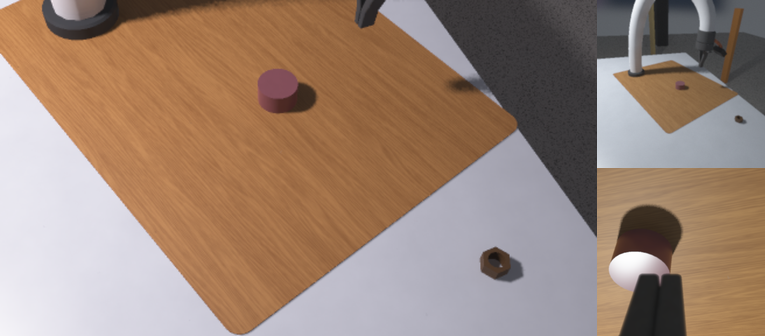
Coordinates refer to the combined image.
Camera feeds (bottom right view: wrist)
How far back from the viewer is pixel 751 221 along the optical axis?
0.206 meters

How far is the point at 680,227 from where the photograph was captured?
214 millimetres

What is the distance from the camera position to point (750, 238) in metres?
0.218

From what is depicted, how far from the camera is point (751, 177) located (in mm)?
182

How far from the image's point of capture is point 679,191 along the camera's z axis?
19.2 centimetres

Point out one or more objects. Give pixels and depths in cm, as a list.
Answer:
- cylinder (639, 257): 20.2 cm

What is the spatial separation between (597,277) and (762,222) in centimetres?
14.9

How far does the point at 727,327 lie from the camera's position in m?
0.305

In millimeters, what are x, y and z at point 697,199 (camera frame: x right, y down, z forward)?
(11, -36, 196)

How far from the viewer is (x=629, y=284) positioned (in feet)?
0.731

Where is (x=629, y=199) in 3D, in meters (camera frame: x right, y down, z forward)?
(-0.035, -0.036, 0.198)

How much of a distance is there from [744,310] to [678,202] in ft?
0.457

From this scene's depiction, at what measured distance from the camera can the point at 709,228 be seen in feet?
0.699

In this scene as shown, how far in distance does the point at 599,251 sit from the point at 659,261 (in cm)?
6.1
